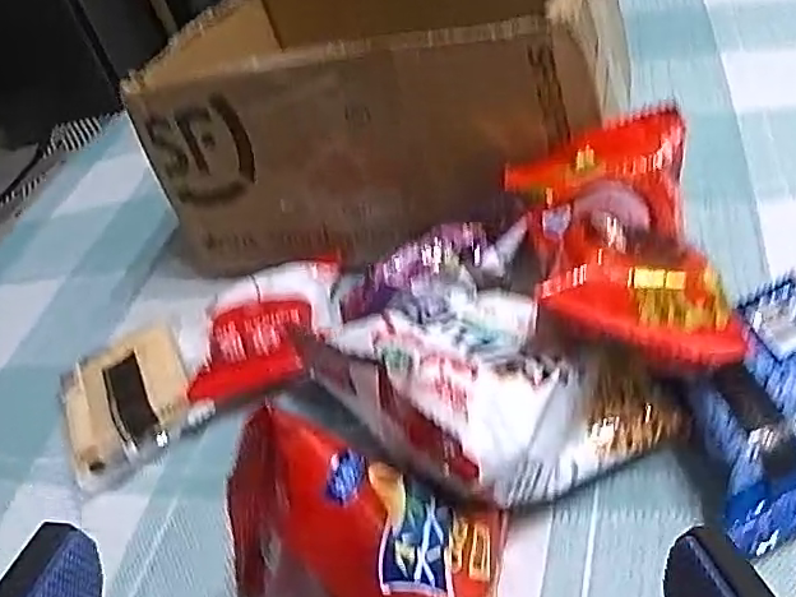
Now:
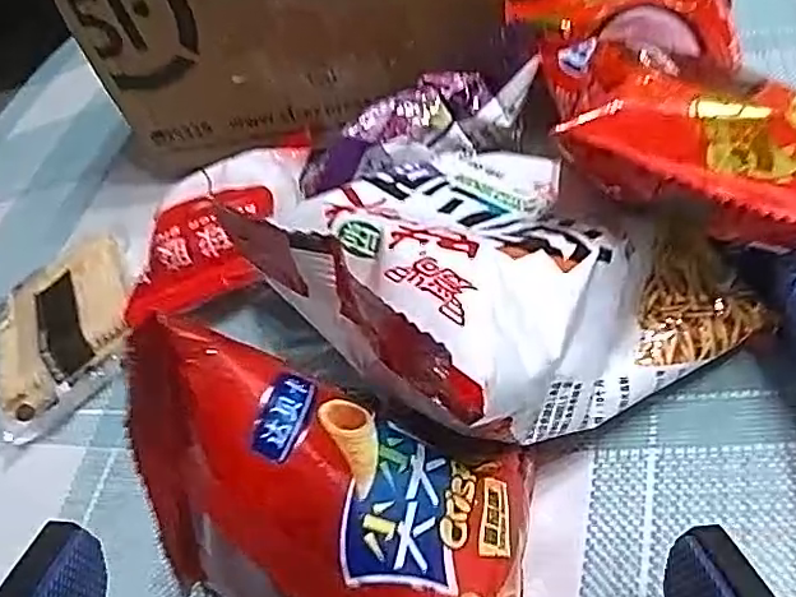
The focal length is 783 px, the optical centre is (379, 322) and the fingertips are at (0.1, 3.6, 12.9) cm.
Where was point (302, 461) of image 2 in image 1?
[355, 506]
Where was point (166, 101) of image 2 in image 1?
[220, 215]
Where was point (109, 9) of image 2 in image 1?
[180, 136]
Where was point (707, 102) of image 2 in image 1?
[642, 273]
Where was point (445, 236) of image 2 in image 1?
[456, 360]
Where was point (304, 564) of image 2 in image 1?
[352, 575]
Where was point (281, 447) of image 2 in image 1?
[343, 496]
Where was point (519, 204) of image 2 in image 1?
[507, 337]
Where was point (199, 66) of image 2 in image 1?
[252, 191]
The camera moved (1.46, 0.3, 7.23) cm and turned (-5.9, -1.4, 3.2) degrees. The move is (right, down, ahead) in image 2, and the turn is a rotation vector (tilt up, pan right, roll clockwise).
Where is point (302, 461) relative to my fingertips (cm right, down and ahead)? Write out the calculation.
Match in image 1: (355, 506)
Lens distortion: small
Without the rotation = (355, 506) rotated by (5.9, 1.4, -3.2) degrees = (382, 423)
Disparity in x = 382 - 302 = 80 px
Pixels from centre = 382 - 379 = 3 px
Depth = (focal length × move right - pixels from centre × move ahead) / disparity = (783 × 1.46 - 3 × 7.23) / 80 = (1143.18 - 21.69) / 80 = 1121.49 / 80 = 14.0 cm
Right of the camera = (x - centre x) × depth / focal length = (302 - 379) × 14.0 / 783 = -1.4 cm
Down from the camera = (y - centre y) × depth / focal length = (461 - 322) × 14.0 / 783 = 2.5 cm
Offset = (right, down, depth) - fingertips = (-1.4, 2.5, 14.0) - (0.1, 3.6, 12.9) = (-1.5, -1.1, 1.1) cm
Between the fingers? maybe
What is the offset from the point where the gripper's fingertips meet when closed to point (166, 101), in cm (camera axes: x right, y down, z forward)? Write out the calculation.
Match in image 1: (220, 215)
Lens distortion: too large to triangulate
Estimated depth ≈ 30.9 cm
Right of the camera ≈ -8.9 cm
Down from the camera ≈ -9.3 cm
Offset = (right, down, depth) - fingertips = (-8.9, -9.3, 30.9) - (0.1, 3.6, 12.9) = (-9.0, -12.9, 18.0) cm
Between the fingers? no
